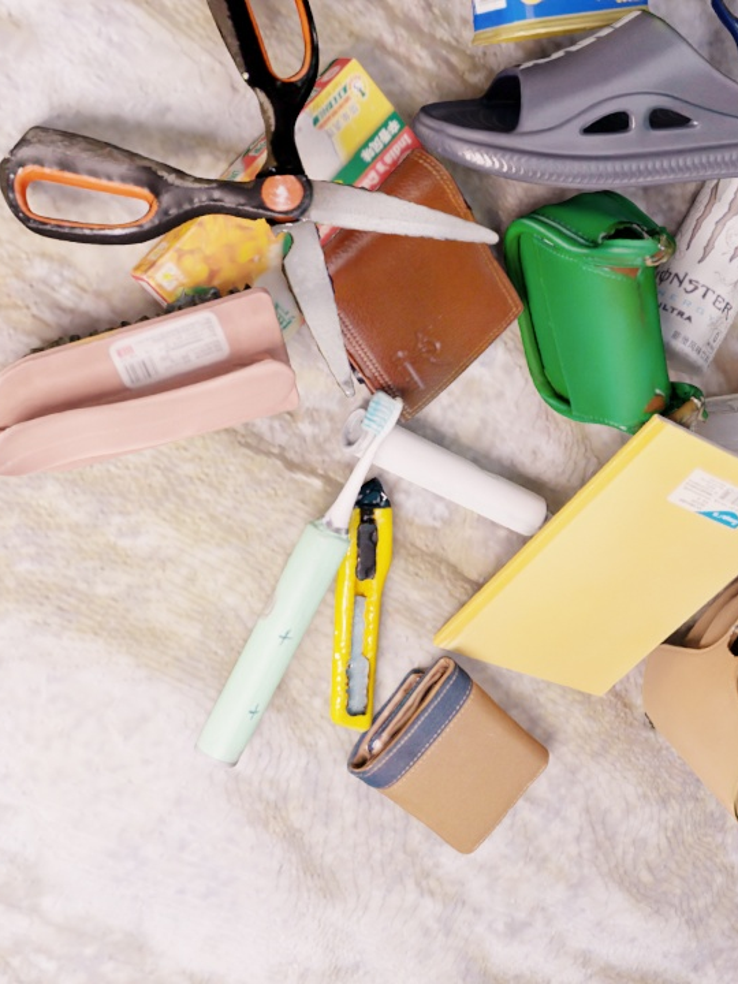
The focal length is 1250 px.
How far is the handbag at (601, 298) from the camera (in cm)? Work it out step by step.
Edge pixels: (581, 192), (626, 432)
Actual size ~ 13.7 cm
Size in pixels = sqrt((626 - 581)**2 + (432 - 192)**2) = 244 px
Distance = focal length * actual size / size in pixels = 1250 * 13.7 / 244 = 70.2 cm
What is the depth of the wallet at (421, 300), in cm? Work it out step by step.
Edge pixels: (494, 246), (360, 380)
Actual size ~ 10.1 cm
Size in pixels = sqrt((494 - 360)**2 + (380 - 246)**2) = 190 px
Distance = focal length * actual size / size in pixels = 1250 * 10.1 / 190 = 66.4 cm
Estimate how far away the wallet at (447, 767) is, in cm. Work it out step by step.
Edge pixels: (387, 699), (514, 805)
Actual size ~ 10.2 cm
Size in pixels = sqrt((514 - 387)**2 + (805 - 699)**2) = 165 px
Distance = focal length * actual size / size in pixels = 1250 * 10.2 / 165 = 77.3 cm
